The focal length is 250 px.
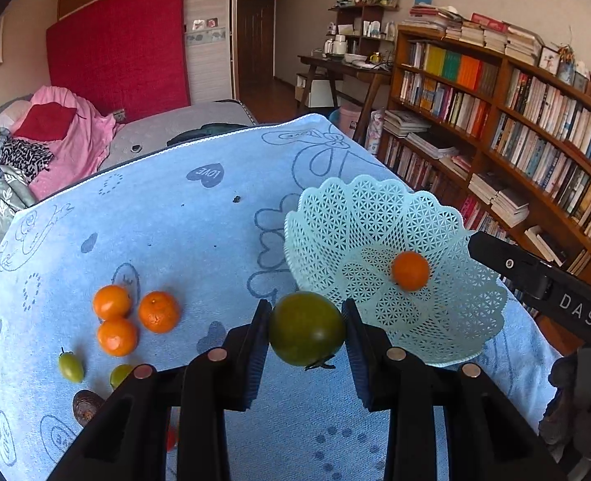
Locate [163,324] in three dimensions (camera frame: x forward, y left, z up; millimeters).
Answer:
(193, 116, -73)

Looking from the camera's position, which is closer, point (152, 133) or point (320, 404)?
point (320, 404)

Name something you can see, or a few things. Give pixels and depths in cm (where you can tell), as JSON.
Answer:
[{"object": "dark brown fruit", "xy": [85, 405]}, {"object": "green tomato", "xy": [307, 327], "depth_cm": 10.2}, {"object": "pale green lattice basket", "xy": [454, 332], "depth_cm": 17.4}, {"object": "blue patterned cloth", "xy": [177, 225], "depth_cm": 30.3}]

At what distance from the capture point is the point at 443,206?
0.260 metres

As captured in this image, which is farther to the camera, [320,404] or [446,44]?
[446,44]

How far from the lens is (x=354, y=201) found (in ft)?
0.918

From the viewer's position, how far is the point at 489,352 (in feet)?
0.592

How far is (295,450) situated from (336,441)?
32 millimetres

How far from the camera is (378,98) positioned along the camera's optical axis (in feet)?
5.645

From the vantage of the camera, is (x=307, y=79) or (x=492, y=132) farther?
(x=307, y=79)

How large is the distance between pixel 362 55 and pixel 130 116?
2.512m

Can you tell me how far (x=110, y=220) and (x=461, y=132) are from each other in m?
1.513

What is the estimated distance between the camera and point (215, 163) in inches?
16.20

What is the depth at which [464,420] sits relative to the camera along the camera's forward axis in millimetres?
44

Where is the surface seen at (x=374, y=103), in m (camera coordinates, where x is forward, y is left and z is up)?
(1.758, -0.625, 1.096)

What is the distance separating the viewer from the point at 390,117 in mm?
1520

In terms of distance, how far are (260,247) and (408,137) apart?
160.3 cm

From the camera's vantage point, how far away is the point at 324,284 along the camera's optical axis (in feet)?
0.725
